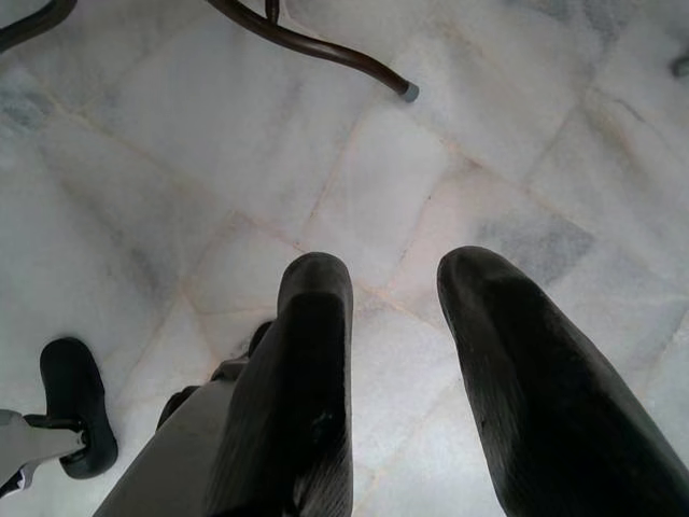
the spot at pixel (364, 218) distance to camera = 24.9 inches
the spot at pixel (525, 303) distance to camera = 2.7 inches
the spot at pixel (547, 176) distance to camera = 25.3 inches
the spot at pixel (411, 87) distance to camera = 24.8 inches
the spot at pixel (115, 429) distance to camera = 23.8 inches
the spot at pixel (353, 136) distance to camera = 24.7 inches
the spot at pixel (624, 199) distance to camera = 25.7 inches
3D distance between the spot at pixel (115, 429) and the spot at pixel (624, 199) = 32.0 inches
